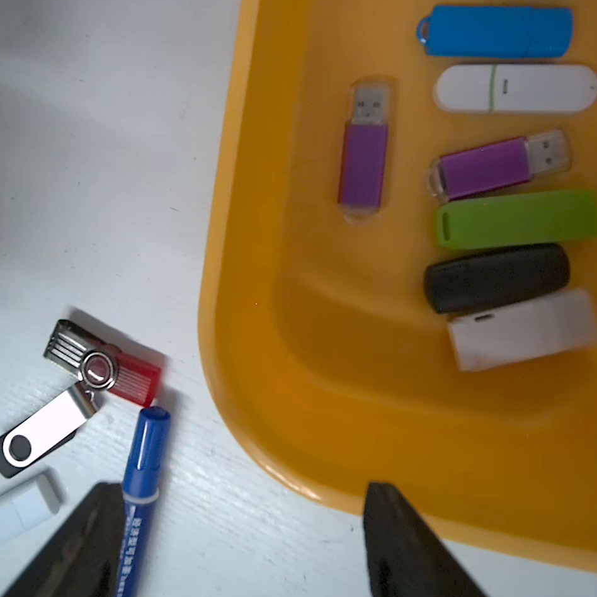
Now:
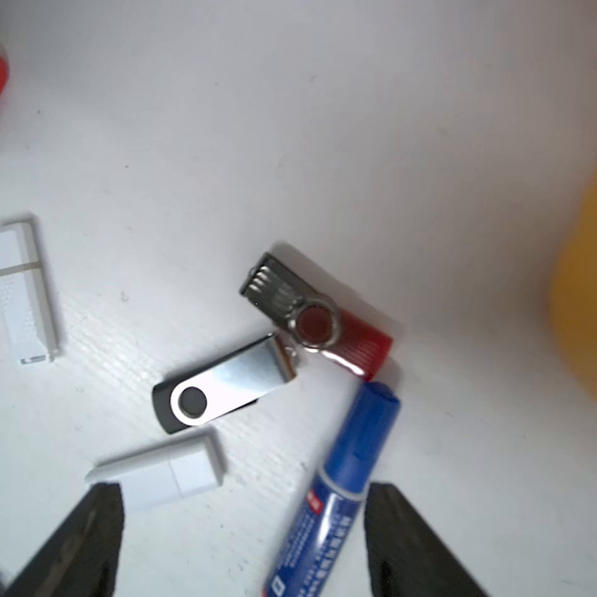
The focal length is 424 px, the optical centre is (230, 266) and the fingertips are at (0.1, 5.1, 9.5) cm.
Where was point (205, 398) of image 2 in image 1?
[29, 443]
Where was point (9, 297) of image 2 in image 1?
out of view
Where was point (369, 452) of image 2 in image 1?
[148, 463]
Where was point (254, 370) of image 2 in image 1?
[63, 413]
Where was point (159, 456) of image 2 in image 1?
[6, 498]
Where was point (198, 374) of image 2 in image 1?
[22, 424]
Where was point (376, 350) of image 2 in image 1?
[150, 380]
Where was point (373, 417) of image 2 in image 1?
[147, 433]
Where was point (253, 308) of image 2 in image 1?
[56, 365]
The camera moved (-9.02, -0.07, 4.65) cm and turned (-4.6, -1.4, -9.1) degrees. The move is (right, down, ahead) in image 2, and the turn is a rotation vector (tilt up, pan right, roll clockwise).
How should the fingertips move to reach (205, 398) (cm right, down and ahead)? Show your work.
Match in image 1: (29, 443)
Lens distortion: small
Corrected for the turn = (29, 443) rotated by (4.6, 1.4, 9.1) degrees = (25, 371)
Disparity in x = 25 − 205 = -180 px
Pixels from centre = 25 − 230 = -205 px
Depth = (focal length × move right − pixels from centre × move ahead) ÷ disparity = (424 × (-9.02) − (-205) × 4.65) ÷ (-180) = (-3824.48 − (-953.25)) ÷ (-180) = -2871.23 ÷ (-180) = 16.0 cm
Right of the camera ≈ -0.9 cm
Down from the camera ≈ 4.6 cm
Offset = (right, down, depth) − fingertips = (-0.9, 4.6, 16.0) − (0.1, 5.1, 9.5) = (-1.0, -0.5, 6.5) cm
Would the fingertips close on that exact spot? no
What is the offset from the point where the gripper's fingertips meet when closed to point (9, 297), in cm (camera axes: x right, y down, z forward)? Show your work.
Match in image 1: out of view, so can't triangulate
Depth ≈ 17.9 cm
Right of the camera = (x − centre x) × depth ÷ focal length = (9 − 230) × 17.9 ÷ 424 = -9.3 cm
Down from the camera = (y − centre y) × depth ÷ focal length = (297 − 266) × 17.9 ÷ 424 = 1.3 cm
Offset = (right, down, depth) − fingertips = (-9.3, 1.3, 17.9) − (0.1, 5.1, 9.5) = (-9.4, -3.8, 8.4) cm
Would the fingertips close on that exact spot? no
